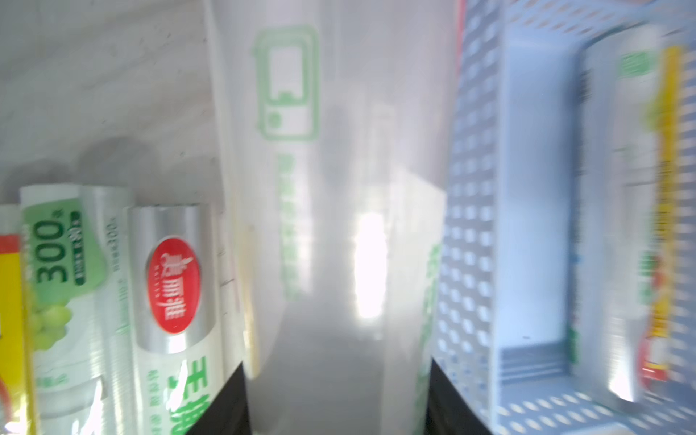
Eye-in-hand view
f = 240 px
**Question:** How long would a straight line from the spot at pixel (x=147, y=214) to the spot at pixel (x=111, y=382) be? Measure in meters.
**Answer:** 0.094 meters.

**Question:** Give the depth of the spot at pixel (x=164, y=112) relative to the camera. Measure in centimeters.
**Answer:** 17.7 centimeters.

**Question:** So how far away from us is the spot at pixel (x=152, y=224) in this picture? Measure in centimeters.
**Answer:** 13.8 centimeters.

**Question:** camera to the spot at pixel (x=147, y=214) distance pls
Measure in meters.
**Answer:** 0.138 meters.

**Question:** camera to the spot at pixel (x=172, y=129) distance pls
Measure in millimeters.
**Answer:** 178 millimeters.

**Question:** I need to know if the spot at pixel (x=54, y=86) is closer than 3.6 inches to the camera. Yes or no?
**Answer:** No.

